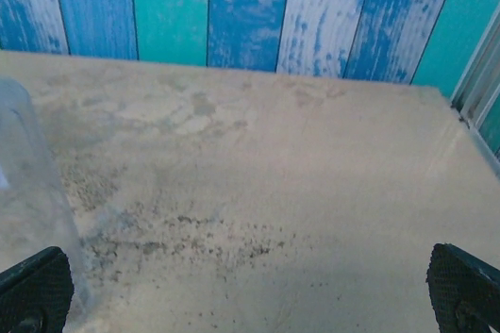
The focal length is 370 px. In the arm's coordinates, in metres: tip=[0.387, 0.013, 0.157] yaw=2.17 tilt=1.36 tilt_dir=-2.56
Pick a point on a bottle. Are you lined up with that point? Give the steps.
Bottle: at (5, 207)
Where the gripper would land if lowered straight down: below the picture
Error right in the picture ≈ -0.100 m
Error up in the picture ≈ 0.047 m
Picture right, in the arm's axes = (cos(yaw), sin(yaw)) = (cos(2.17), sin(2.17)) = (-0.564, 0.826)
Picture up, in the arm's axes = (-sin(yaw), cos(yaw)) = (-0.826, -0.564)
Move = error right × picture right + error up × picture up = -0.100 × (-0.564, 0.826) + 0.047 × (-0.826, -0.564) = (0.018, -0.109) m
Goal = tip + move = (0.387, 0.013) + (0.018, -0.109) = (0.405, -0.096) m
Length of the move = √(0.018² + (-0.109)²) = 0.110 m
Lined up (within 0.02 m)? 0.110 ≥ 0.02, so no
